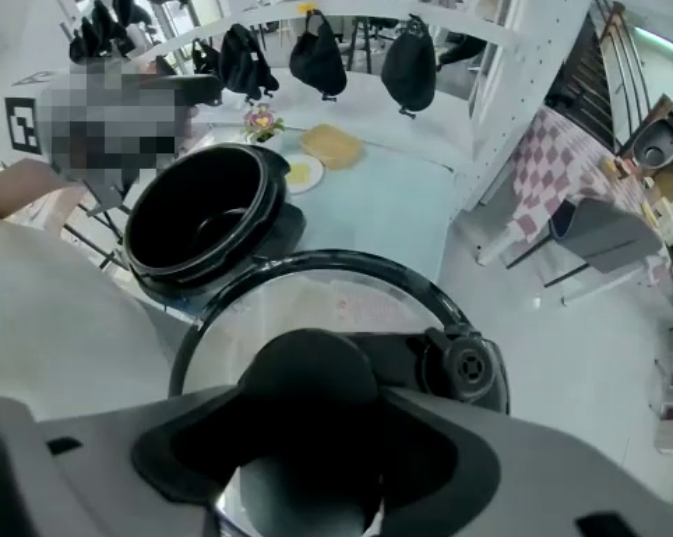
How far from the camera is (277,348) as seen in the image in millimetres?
95

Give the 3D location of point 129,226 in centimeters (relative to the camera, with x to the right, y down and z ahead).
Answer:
(-29.9, -6.9, 22.4)

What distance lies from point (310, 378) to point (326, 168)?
0.560 metres

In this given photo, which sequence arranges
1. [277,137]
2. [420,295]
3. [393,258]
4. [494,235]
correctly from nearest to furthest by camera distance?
[420,295]
[393,258]
[277,137]
[494,235]

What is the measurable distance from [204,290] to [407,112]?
71.6cm

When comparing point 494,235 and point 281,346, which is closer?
point 281,346

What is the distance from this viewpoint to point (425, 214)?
480 millimetres

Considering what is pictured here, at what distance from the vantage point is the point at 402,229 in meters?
0.461

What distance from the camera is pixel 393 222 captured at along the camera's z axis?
0.469 meters

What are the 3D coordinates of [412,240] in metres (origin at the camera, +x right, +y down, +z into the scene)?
(0.165, -0.061, 0.449)

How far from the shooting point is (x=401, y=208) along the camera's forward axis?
0.487 meters

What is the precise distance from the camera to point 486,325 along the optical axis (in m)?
1.015

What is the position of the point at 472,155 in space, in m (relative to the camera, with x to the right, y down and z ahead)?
(0.484, -0.404, 0.648)

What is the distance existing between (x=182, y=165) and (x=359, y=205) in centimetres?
36.9

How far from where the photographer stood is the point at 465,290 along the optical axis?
1.102 metres

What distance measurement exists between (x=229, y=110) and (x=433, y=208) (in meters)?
0.917

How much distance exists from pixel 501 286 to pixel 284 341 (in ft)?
4.712

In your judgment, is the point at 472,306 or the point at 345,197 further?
the point at 472,306

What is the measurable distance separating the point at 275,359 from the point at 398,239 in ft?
1.335

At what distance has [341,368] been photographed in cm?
9.5

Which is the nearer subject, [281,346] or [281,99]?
[281,346]

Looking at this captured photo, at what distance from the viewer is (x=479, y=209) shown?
1.338m

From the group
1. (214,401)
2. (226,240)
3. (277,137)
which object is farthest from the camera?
(277,137)
